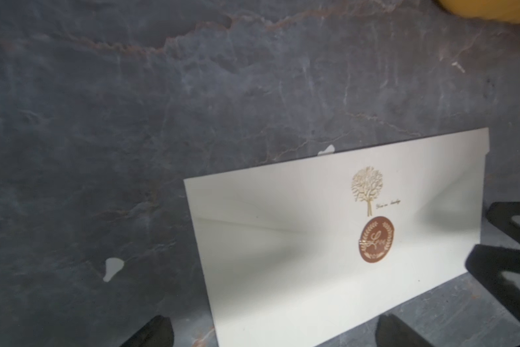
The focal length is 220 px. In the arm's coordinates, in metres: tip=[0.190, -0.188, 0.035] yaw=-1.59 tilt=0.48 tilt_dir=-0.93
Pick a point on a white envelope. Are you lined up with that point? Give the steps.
White envelope: at (294, 285)
Going straight down, the gripper lands at: (253, 287)
Error right in the picture ~ 0.025 m
Error up in the picture ~ -0.005 m
Picture right, in the arm's axes = (cos(yaw), sin(yaw)) = (cos(-1.59), sin(-1.59)) = (-0.019, -1.000)
Picture up, in the arm's axes = (-sin(yaw), cos(yaw)) = (1.000, -0.019)
Move = error right * picture right + error up * picture up = 0.025 * (-0.019, -1.000) + (-0.005) * (1.000, -0.019) = (-0.005, -0.025) m
Goal = tip + move = (0.190, -0.188) + (-0.005, -0.025) = (0.185, -0.213) m
Length of the move = sqrt((-0.005)**2 + (-0.025)**2) = 0.025 m
Lined up (within 0.02 m)? 0.025 >= 0.02, so no
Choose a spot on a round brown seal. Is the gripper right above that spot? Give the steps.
Round brown seal: at (377, 236)
Going straight down, the gripper lands at: (253, 287)
Error right in the picture ~ 0.087 m
Error up in the picture ~ 0.016 m
Picture right, in the arm's axes = (cos(yaw), sin(yaw)) = (cos(-1.59), sin(-1.59)) = (-0.019, -1.000)
Picture up, in the arm's axes = (-sin(yaw), cos(yaw)) = (1.000, -0.019)
Move = error right * picture right + error up * picture up = 0.087 * (-0.019, -1.000) + 0.016 * (1.000, -0.019) = (0.014, -0.087) m
Goal = tip + move = (0.190, -0.188) + (0.014, -0.087) = (0.204, -0.275) m
Length of the move = sqrt(0.014**2 + (-0.087)**2) = 0.088 m
Lined up (within 0.02 m)? 0.088 >= 0.02, so no
